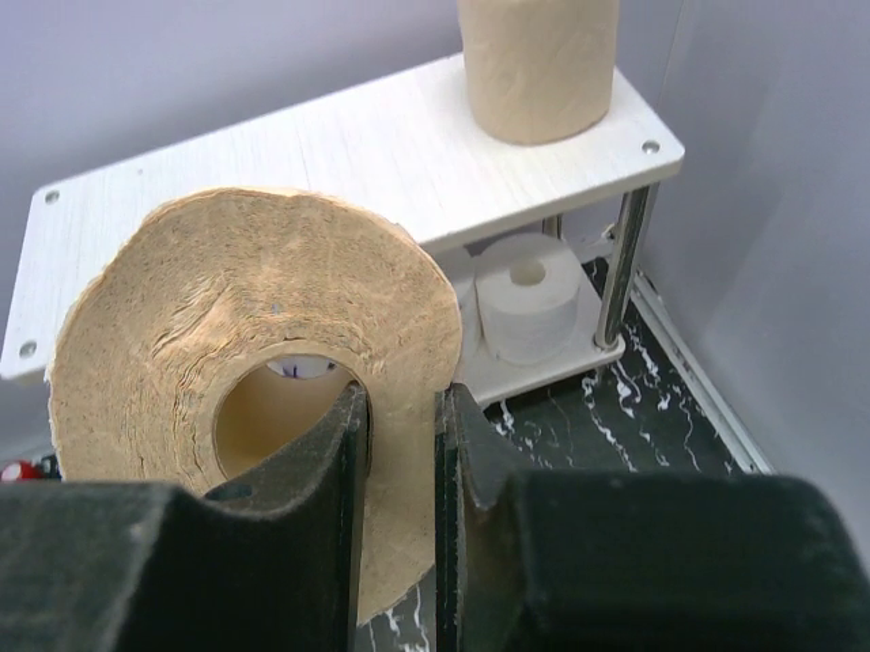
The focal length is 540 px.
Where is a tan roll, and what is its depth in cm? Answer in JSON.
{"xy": [538, 55], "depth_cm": 33.6}
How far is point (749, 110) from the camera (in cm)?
46.8
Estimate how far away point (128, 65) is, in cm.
42.6
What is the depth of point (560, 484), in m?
0.040
